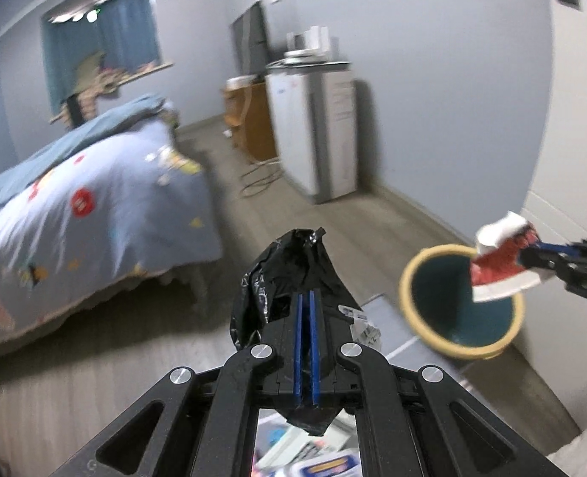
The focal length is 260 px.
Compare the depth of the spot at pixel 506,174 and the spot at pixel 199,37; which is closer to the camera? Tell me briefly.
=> The spot at pixel 506,174, I think.
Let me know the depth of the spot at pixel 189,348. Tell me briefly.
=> The depth is 26.7 in.
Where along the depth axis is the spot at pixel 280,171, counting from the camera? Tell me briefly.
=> Approximately 57.7 in.
